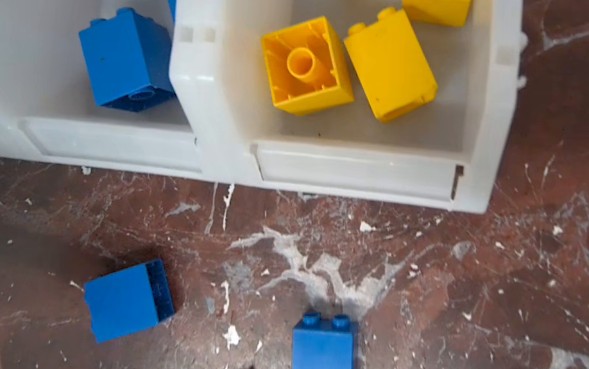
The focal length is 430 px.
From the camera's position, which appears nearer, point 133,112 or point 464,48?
point 464,48

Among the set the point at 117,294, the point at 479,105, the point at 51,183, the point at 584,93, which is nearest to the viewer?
the point at 479,105

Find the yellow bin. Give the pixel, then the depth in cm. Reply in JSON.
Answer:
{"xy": [359, 169], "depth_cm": 19.2}

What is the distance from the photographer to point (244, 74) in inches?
7.48

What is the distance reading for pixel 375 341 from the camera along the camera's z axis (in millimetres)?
235

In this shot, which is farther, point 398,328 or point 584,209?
point 398,328

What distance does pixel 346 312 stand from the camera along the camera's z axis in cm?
24.0

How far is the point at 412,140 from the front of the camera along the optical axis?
0.222m

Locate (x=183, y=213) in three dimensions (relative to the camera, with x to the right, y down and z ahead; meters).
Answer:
(-0.061, 0.014, 0.269)

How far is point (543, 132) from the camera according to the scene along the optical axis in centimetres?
20.3

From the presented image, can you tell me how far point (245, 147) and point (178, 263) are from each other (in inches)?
3.95

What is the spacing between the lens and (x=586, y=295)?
0.200 metres

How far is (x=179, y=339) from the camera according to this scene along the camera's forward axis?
27.1cm

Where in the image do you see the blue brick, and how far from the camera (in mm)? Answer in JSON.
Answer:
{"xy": [128, 301], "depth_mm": 262}

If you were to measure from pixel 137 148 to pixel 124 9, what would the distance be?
0.229ft

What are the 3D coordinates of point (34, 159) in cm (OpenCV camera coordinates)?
(-13.3, -1.4, 25.8)

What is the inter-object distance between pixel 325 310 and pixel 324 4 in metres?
0.156

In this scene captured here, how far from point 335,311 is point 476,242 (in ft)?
0.274

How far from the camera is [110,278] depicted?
26.6cm
